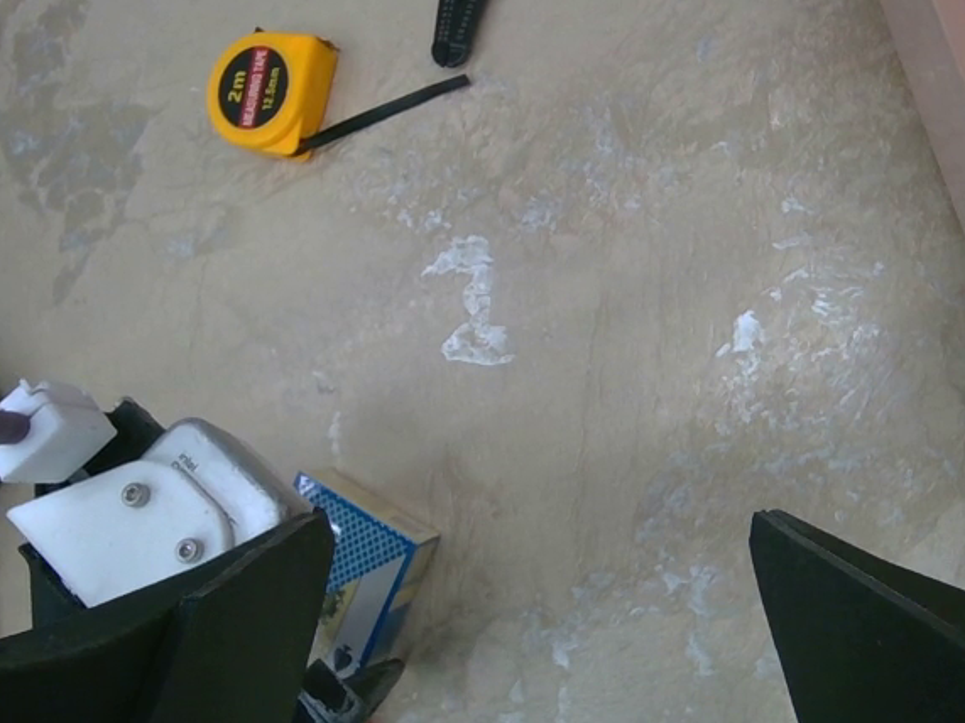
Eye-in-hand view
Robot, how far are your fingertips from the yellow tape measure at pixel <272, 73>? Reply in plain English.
28.1 cm away.
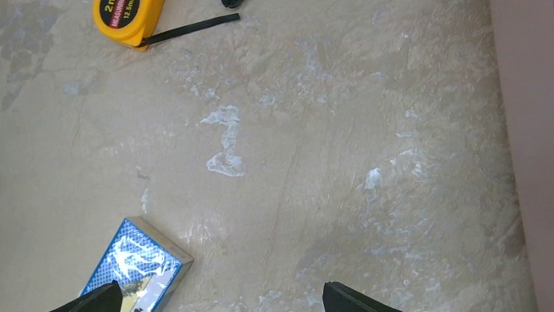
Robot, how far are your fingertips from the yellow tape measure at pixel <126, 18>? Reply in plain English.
25.4 cm away.
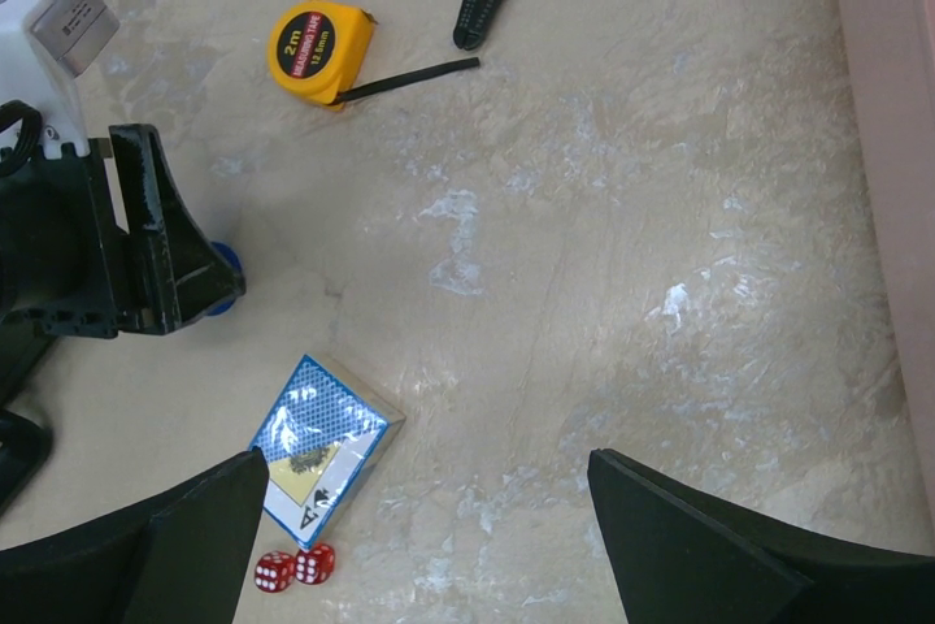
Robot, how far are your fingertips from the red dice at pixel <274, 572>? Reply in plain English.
22.9 cm away.
